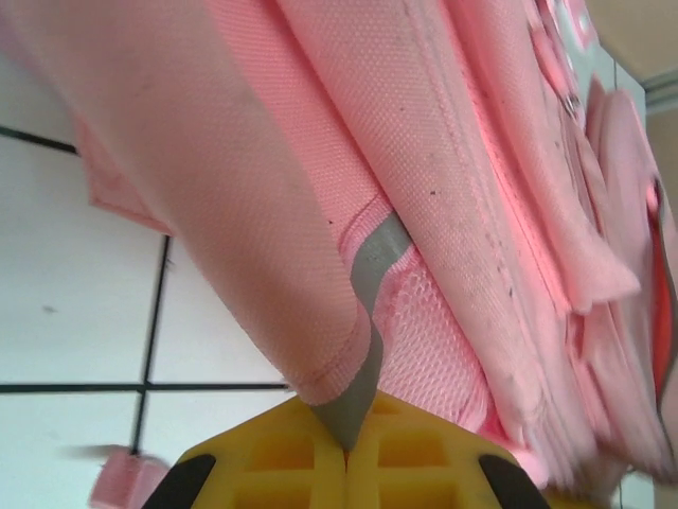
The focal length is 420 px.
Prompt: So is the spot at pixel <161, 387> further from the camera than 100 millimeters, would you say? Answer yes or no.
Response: yes

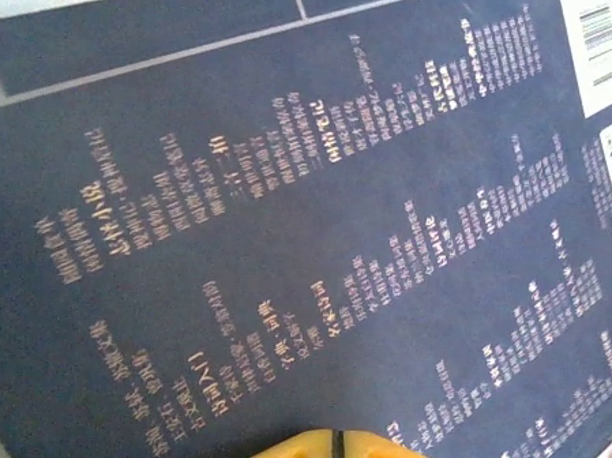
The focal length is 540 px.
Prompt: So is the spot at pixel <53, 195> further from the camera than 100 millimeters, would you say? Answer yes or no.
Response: no

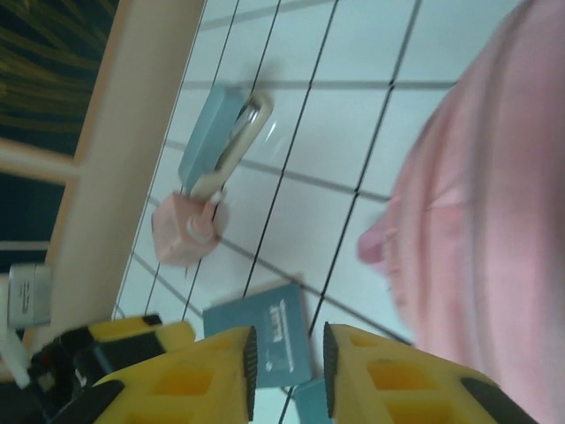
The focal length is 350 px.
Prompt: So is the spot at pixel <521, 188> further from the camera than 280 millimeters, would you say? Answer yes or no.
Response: no

